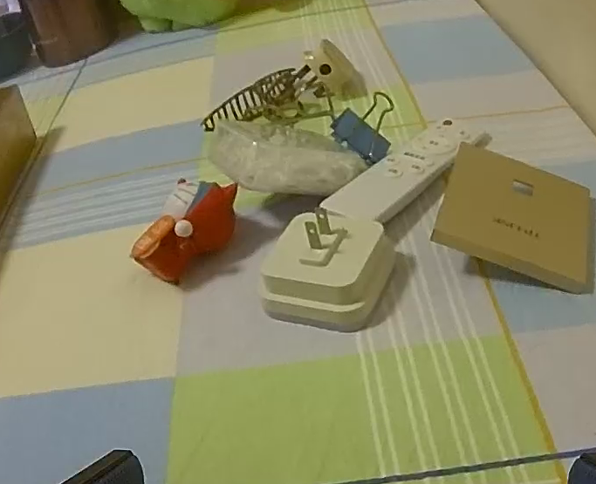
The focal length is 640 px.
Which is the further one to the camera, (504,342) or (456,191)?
(456,191)

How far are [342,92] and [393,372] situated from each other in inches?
12.00

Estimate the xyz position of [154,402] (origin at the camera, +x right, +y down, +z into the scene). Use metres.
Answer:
(-0.074, 0.081, 0.321)

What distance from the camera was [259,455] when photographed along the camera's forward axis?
28.4 cm

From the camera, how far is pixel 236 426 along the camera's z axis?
30.0 cm

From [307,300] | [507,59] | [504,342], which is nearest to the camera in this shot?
[504,342]

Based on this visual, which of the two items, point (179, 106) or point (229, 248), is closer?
point (229, 248)

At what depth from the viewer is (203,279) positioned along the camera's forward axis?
388mm

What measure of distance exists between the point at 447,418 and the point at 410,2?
54.3 centimetres

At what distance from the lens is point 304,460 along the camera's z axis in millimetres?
277

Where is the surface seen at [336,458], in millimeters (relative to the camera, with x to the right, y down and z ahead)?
(16, 94, 275)

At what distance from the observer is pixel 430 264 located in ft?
1.186

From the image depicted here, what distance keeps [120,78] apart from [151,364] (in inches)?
16.97

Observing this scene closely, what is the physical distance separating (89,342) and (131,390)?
0.053 m

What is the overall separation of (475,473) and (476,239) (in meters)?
0.126

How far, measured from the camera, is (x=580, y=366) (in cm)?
28.5

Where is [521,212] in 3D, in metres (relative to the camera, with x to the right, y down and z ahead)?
(0.123, -0.018, 0.349)

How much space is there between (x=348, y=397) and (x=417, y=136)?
0.214m

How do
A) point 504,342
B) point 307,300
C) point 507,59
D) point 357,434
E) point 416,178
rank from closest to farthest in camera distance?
1. point 357,434
2. point 504,342
3. point 307,300
4. point 416,178
5. point 507,59

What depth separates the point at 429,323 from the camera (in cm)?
32.6

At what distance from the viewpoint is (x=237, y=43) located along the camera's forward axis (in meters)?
0.682

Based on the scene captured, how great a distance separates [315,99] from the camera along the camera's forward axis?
54.0 centimetres

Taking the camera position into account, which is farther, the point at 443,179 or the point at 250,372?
the point at 443,179
